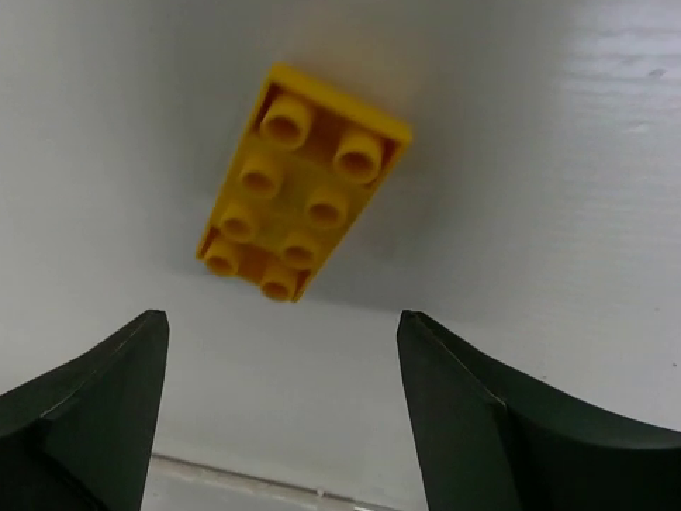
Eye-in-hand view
From the tips of the fingers, how far forward along the approach axis is the yellow lego at pixel x=315, y=152 (centimeters)?
0.8 centimetres
How far must I translate sideways so my jaws align with the yellow lego at pixel x=315, y=152 (centimeters)?
Right by 0.8 centimetres
